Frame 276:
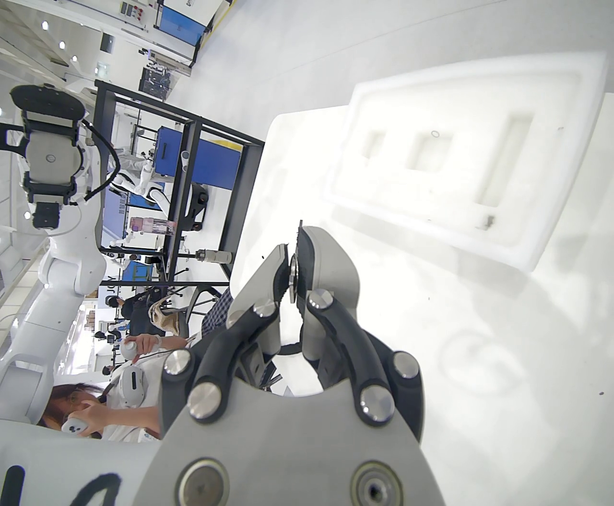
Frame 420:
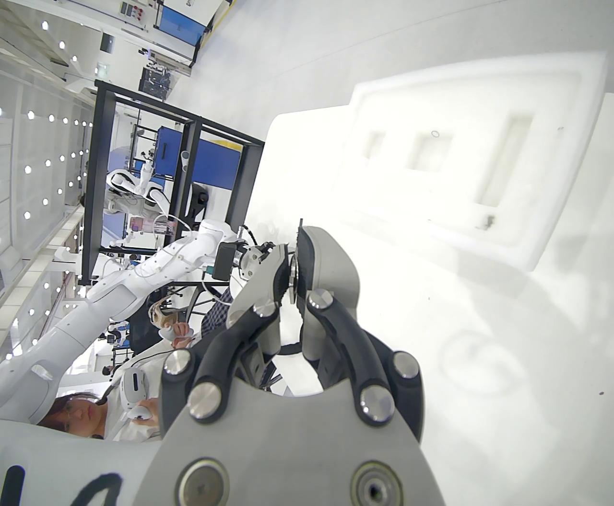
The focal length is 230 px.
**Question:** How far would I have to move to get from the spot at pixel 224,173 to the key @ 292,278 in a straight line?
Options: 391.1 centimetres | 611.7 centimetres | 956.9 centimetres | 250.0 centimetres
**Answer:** 250.0 centimetres

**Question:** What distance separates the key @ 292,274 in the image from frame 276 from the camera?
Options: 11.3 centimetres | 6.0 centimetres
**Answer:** 11.3 centimetres

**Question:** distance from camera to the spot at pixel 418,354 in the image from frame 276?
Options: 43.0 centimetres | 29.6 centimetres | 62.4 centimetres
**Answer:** 29.6 centimetres

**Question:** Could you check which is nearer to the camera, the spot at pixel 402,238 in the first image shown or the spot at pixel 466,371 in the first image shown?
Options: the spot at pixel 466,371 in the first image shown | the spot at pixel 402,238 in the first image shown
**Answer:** the spot at pixel 466,371 in the first image shown

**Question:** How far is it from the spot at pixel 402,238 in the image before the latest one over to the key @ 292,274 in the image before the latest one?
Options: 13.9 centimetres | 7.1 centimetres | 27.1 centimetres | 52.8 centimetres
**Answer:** 27.1 centimetres

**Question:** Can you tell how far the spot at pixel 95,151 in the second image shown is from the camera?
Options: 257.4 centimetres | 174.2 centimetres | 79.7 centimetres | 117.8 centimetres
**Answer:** 79.7 centimetres

